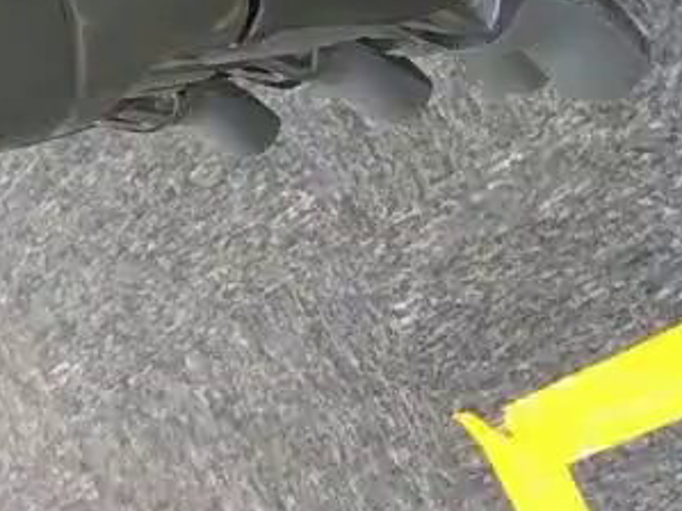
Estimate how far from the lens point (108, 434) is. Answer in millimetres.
1119 millimetres
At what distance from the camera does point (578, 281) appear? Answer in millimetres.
719 millimetres
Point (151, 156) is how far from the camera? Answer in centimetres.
98.0 centimetres
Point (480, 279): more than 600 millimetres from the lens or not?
yes
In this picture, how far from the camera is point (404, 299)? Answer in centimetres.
82.2 centimetres
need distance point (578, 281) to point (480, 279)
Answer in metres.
0.084 metres
